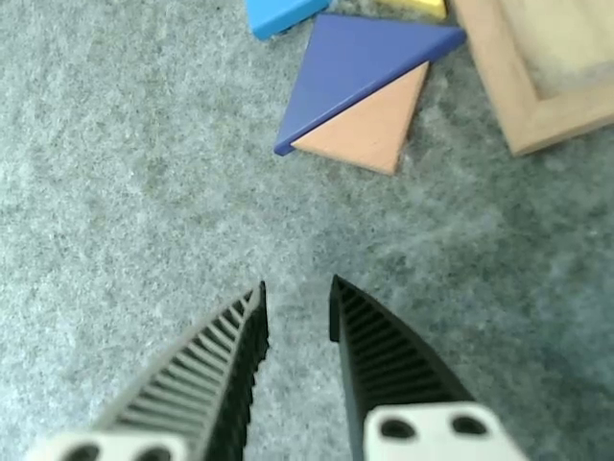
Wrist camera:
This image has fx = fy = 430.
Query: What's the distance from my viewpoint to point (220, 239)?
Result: Maybe 6.4 inches.
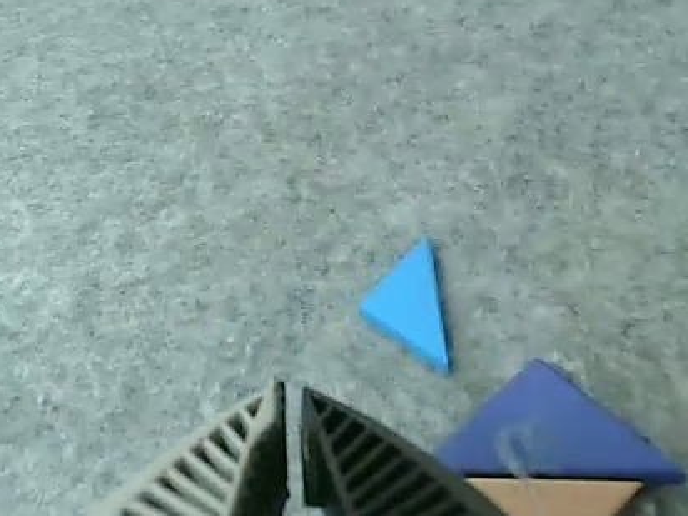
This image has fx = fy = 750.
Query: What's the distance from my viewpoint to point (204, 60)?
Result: Maybe 12.6 inches.
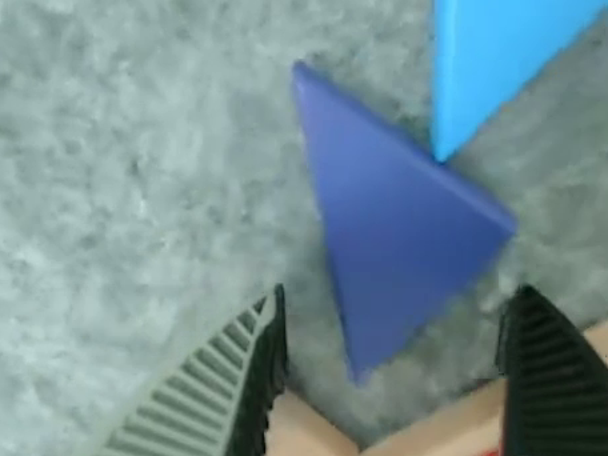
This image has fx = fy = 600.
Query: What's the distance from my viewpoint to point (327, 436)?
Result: Maybe 5.4 inches.
